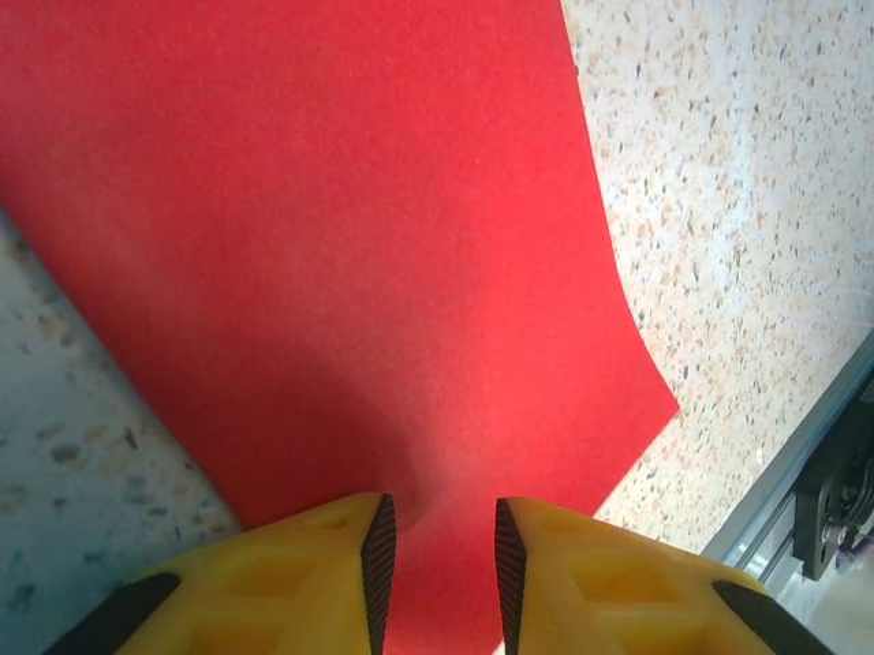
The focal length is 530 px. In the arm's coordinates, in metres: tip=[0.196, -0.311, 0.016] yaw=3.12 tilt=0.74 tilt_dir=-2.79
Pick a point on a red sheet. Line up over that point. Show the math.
Red sheet: at (320, 214)
Going straight down, the gripper lands at: (417, 503)
Gap right in the picture ≈ -0.016 m
Gap up in the picture ≈ 0.053 m
Picture right, in the arm's axes = (cos(yaw), sin(yaw)) = (cos(3.12), sin(3.12)) = (-1.000, 0.022)
Picture up, in the arm's axes = (-sin(yaw), cos(yaw)) = (-0.022, -1.000)
Move = gap right × picture right + gap up × picture up = -0.016 × (-1.000, 0.022) + 0.053 × (-0.022, -1.000) = (0.015, -0.053) m
New position = tip + move = (0.196, -0.311) + (0.015, -0.053) = (0.211, -0.364) m
Length of the move = √(0.015² + (-0.053)²) = 0.055 m
Already lined up (within 0.02 m)? 0.055 ≥ 0.02, so no
